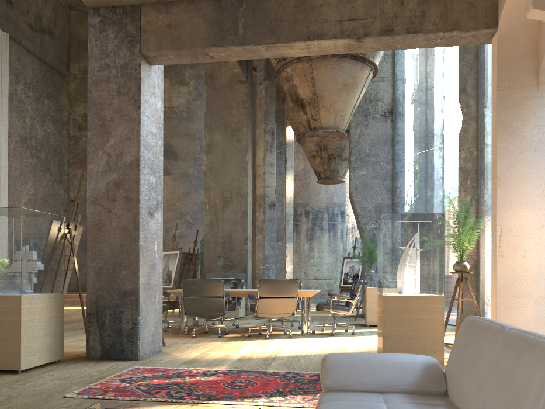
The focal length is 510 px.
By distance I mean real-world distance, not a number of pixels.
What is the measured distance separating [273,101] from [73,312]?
7.21 m

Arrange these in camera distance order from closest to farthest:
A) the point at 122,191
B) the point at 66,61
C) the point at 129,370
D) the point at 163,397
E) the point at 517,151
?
1. the point at 163,397
2. the point at 129,370
3. the point at 517,151
4. the point at 122,191
5. the point at 66,61

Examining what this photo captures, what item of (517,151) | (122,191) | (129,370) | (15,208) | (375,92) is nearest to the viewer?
(129,370)

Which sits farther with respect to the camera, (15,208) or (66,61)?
(15,208)

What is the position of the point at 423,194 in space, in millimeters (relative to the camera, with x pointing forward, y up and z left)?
(44992, 769, -13019)

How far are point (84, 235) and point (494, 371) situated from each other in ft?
67.5

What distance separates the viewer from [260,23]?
5.66 m

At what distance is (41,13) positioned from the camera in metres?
19.5

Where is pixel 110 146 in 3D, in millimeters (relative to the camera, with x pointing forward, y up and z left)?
(5709, 625, 1765)

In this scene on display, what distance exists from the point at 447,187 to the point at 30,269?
25270mm

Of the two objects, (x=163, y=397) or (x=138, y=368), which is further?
(x=138, y=368)

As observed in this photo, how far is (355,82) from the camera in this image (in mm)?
9860

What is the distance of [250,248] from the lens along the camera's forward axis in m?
12.7

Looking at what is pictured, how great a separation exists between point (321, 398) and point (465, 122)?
8354mm

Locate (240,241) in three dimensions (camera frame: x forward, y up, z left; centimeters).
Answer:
(1244, -90, 77)

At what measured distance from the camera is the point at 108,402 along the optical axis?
252cm

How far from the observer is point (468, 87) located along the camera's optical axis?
9586mm

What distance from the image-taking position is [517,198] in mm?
5101

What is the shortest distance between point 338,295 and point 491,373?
6261 mm

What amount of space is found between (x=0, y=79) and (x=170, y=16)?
13.3 m

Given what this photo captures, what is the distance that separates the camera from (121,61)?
5825mm

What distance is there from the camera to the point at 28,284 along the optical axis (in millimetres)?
25358

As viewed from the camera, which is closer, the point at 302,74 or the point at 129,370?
the point at 129,370
